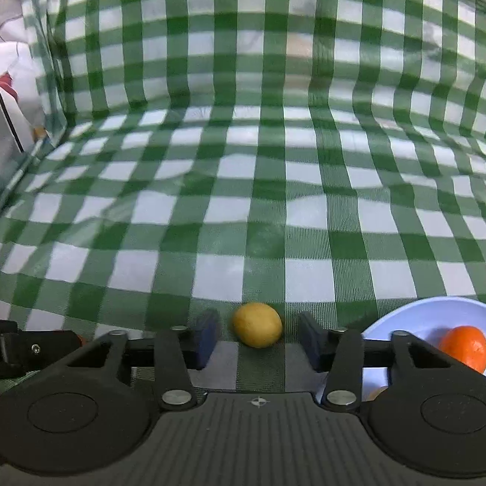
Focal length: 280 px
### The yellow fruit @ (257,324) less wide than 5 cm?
yes

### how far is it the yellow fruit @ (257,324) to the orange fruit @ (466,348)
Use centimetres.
roughly 12.5 cm

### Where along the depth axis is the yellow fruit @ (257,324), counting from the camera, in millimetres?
roughly 152 mm

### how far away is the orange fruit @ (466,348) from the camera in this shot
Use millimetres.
roughly 122 mm

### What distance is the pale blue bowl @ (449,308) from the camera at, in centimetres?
roughly 14.6 cm

